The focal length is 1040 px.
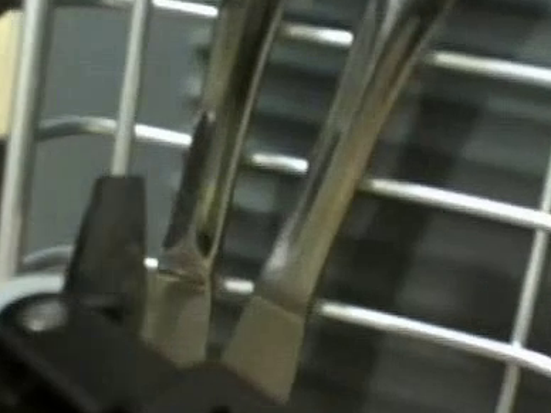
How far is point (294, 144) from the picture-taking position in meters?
0.26

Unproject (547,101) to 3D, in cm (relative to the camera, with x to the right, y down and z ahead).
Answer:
(6.3, -2.5, 24.5)

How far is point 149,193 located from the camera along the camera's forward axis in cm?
27.5

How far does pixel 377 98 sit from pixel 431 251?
0.05 m

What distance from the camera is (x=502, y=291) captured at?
0.850 feet

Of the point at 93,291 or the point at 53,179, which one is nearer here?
the point at 93,291

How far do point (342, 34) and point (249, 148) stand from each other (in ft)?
0.12

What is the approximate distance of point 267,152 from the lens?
26.2 centimetres

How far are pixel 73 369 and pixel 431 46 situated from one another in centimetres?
16.2

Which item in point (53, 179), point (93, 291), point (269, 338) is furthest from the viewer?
point (53, 179)

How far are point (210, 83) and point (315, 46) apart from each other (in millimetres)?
35

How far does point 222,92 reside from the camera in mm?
229

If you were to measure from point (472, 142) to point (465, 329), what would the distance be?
47 mm

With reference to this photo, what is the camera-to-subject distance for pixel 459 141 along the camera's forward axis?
0.826 feet

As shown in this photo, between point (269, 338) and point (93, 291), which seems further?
point (269, 338)

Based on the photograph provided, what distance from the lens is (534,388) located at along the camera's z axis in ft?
0.86

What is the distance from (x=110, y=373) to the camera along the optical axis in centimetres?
10.4

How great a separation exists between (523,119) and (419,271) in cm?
4.5

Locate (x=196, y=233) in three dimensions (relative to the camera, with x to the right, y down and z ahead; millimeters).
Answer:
(-18, 6, 238)

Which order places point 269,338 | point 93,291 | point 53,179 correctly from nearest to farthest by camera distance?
1. point 93,291
2. point 269,338
3. point 53,179

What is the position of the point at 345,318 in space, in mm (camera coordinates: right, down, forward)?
(17, 27, 264)

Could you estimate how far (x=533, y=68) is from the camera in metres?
0.24
